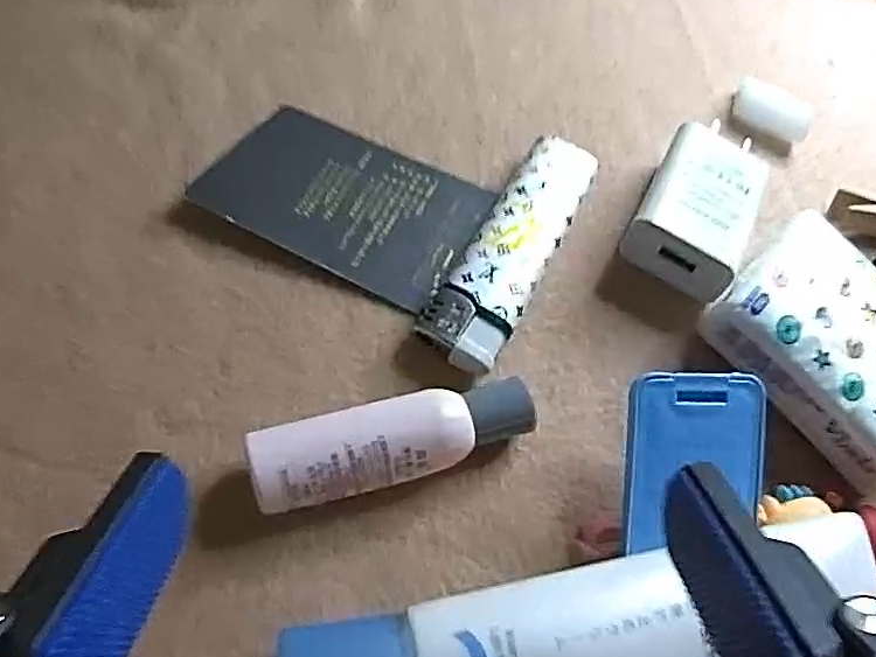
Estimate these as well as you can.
Do you know how wide the white bottle located at x=327, y=458 is?
2.0 cm.
how far away is the white bottle located at x=327, y=458 from the camera in this shot
15.9 cm.
how long is the white bottle located at x=327, y=458
7.0 cm.
